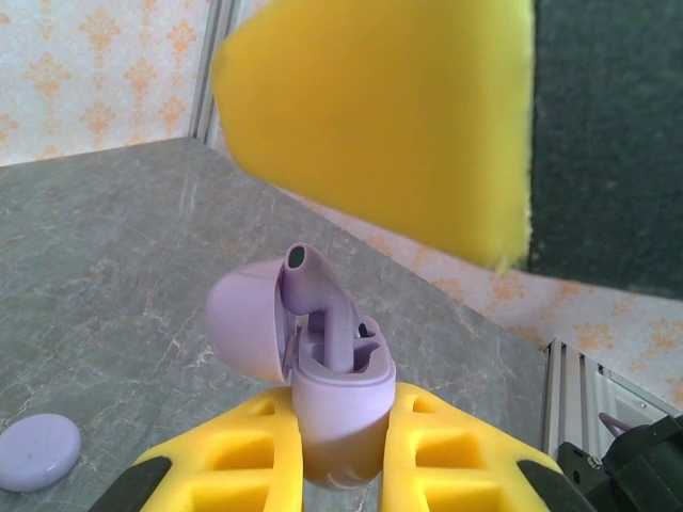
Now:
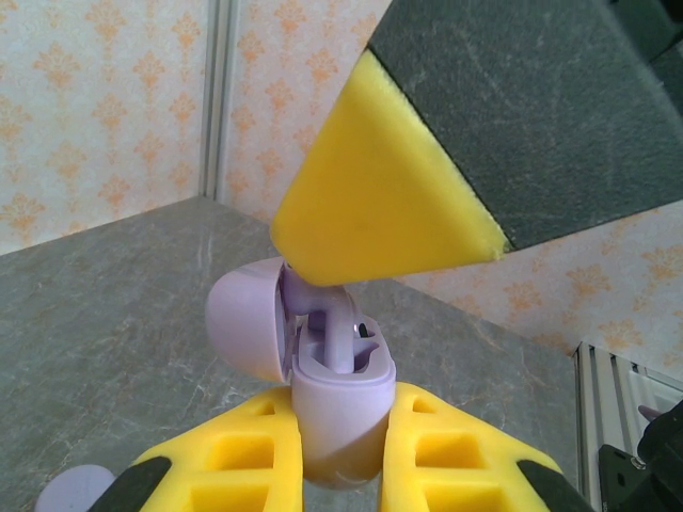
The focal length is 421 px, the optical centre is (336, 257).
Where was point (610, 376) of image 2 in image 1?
[578, 375]
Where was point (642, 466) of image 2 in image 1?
[598, 466]
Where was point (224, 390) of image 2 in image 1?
[200, 349]
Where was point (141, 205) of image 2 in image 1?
[126, 137]
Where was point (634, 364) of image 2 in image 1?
[600, 366]
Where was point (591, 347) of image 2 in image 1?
[563, 344]
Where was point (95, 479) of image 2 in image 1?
[58, 431]
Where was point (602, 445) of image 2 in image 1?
[563, 442]
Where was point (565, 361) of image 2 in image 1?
[537, 356]
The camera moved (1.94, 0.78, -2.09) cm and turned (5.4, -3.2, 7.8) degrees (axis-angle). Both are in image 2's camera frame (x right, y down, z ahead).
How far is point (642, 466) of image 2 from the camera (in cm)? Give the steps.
Same point in image 1: (598, 466)
Lens distortion: small
With the camera's turn undone = (598, 466) rotated by (-5.4, 3.2, -7.8) degrees = (678, 484)
Disparity in x = 678 − 642 = 36 px
Pixels from centre = 678 − 336 = 342 px
Depth = (focal length × move right − pixels from centre × move ahead) / disparity = (421 × 1.94 − 342 × (-2.09)) / 36 = (816.74 − (-714.78)) / 36 = 1531.52 / 36 = 42.5 cm
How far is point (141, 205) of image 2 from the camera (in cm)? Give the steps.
Same point in image 1: (126, 137)
Lens distortion: small
With the camera's turn undone = (126, 137) rotated by (-5.4, 3.2, -7.8) degrees = (147, 208)
Disparity in x = 147 − 141 = 6 px, too small to triangulate
Depth ≈ 74.0 cm
